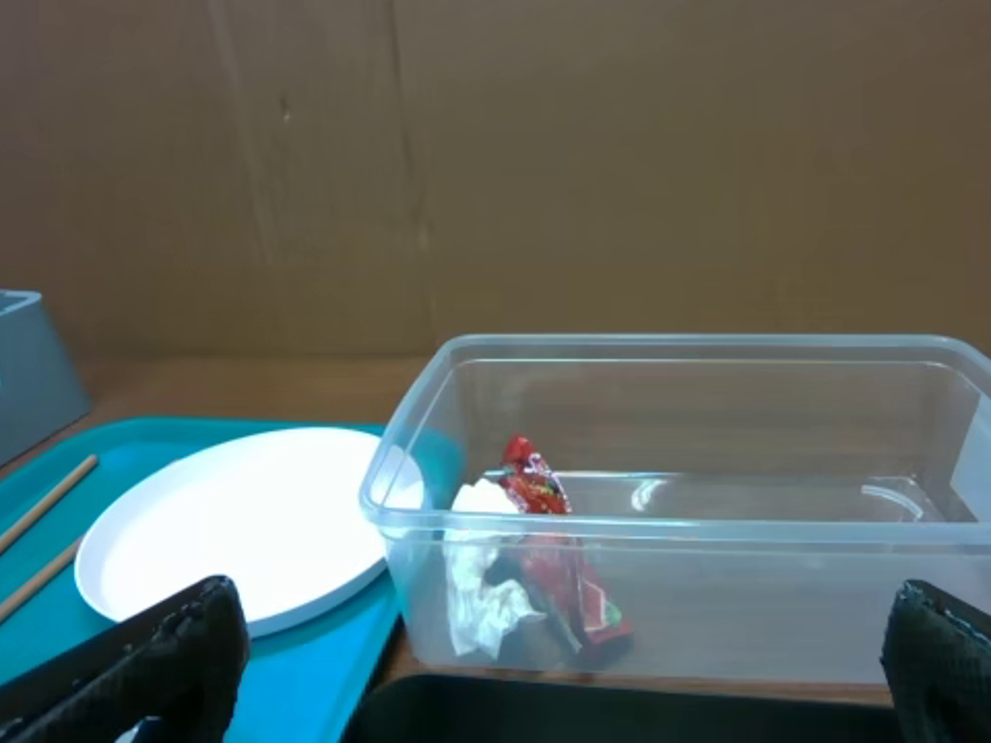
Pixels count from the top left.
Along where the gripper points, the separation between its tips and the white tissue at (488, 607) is 14.7 centimeters.
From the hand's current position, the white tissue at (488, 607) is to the left.
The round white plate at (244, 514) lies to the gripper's left.
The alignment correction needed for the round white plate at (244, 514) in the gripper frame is 19.7 centimeters left and 18.1 centimeters down.
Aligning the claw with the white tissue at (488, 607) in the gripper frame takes 3.3 centimeters left and 14.2 centimeters down.
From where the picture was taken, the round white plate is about 41.1 centimeters away.
